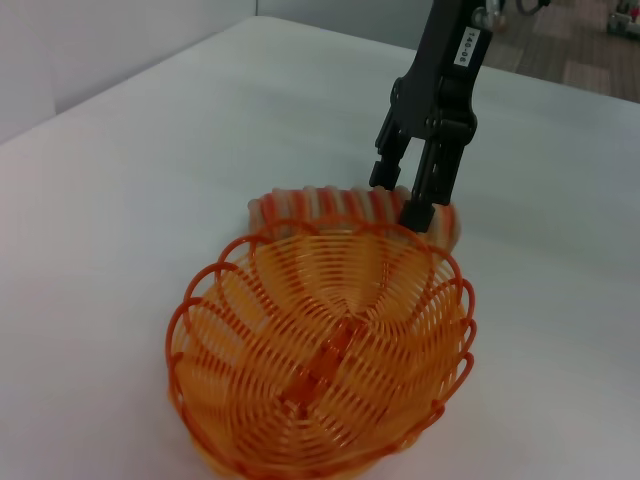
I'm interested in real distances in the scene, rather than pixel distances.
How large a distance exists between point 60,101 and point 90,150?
2.73 inches

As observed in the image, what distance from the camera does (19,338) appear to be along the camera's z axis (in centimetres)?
30.8

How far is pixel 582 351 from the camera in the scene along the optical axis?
0.350m

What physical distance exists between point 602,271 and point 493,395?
15.7cm

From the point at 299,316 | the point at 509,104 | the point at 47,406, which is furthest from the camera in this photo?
the point at 509,104

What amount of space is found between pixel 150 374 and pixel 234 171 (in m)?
0.207

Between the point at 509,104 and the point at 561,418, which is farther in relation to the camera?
the point at 509,104

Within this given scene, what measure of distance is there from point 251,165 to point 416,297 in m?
0.197

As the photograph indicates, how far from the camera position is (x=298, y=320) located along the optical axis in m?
0.326

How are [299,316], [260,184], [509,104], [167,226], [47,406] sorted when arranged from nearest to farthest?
[47,406] < [299,316] < [167,226] < [260,184] < [509,104]

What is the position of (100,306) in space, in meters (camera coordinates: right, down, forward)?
(-0.116, 0.035, 0.334)

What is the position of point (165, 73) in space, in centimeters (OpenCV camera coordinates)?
(-14.6, -16.8, 60.5)

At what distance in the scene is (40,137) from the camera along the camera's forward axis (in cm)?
47.3

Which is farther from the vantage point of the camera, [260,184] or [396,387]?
[260,184]

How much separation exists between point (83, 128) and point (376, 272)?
0.283 meters

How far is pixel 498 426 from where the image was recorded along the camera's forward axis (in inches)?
11.78

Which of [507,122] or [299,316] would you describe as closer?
[299,316]

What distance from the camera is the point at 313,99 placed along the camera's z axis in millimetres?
599

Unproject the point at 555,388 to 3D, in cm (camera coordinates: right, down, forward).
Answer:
(12.8, 7.7, 32.4)

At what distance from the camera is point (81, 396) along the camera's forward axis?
11.21 inches

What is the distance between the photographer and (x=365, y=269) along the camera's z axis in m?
0.354

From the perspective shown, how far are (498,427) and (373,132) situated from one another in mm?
320

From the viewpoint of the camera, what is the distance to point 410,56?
74.0 cm
